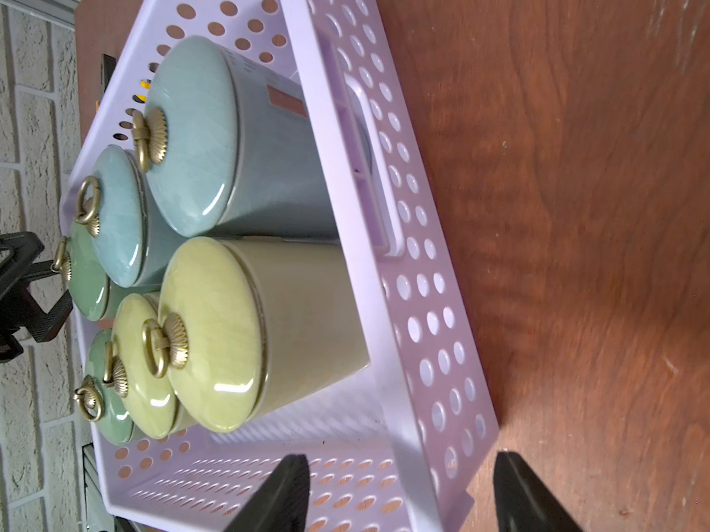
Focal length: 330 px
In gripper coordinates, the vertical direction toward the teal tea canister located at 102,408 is down.
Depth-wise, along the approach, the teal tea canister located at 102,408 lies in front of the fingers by 9.7 centimetres.
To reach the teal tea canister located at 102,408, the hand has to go left.
